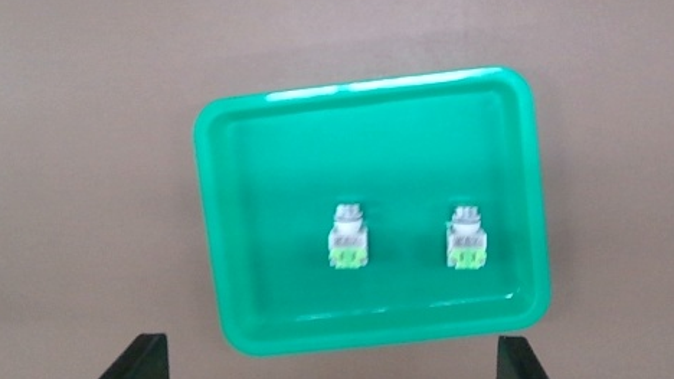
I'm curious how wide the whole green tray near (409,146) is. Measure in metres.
about 0.332 meters
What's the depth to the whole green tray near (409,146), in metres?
about 0.573 meters
